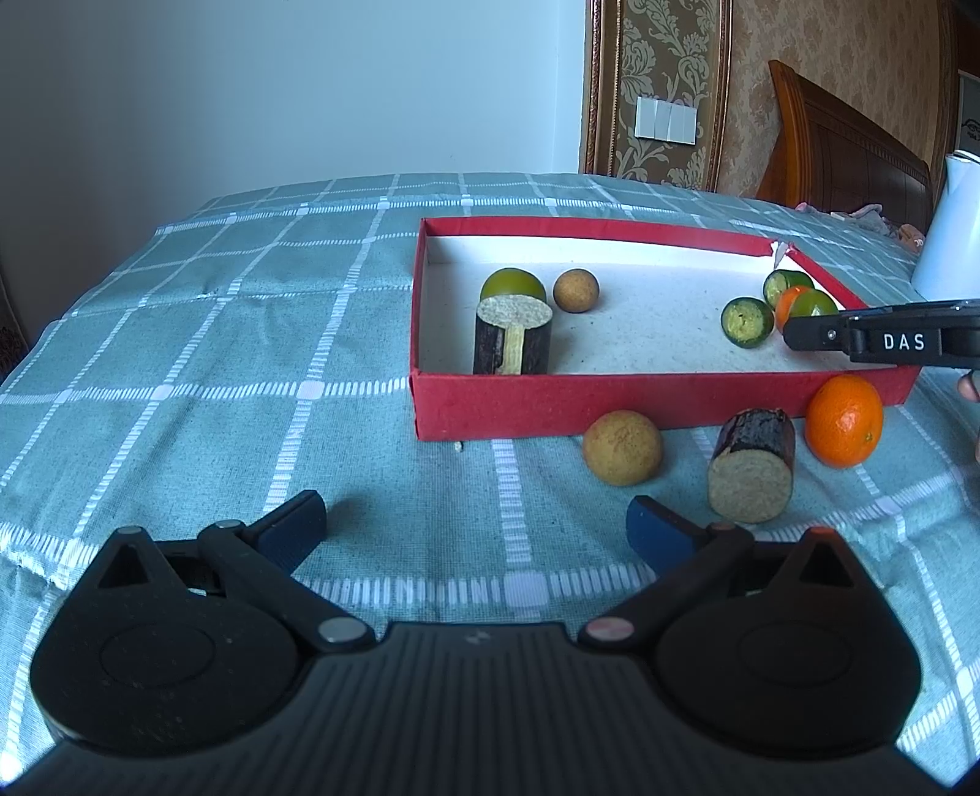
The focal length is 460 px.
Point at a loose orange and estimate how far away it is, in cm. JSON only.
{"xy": [844, 420], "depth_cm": 14.9}
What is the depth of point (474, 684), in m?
0.050
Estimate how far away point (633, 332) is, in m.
0.248
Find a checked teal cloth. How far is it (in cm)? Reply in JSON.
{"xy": [244, 380], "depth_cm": 21.4}
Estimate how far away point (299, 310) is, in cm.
27.0
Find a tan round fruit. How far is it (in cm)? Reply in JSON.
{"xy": [622, 446], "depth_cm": 15.3}
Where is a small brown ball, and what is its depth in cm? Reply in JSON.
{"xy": [576, 291], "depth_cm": 24.7}
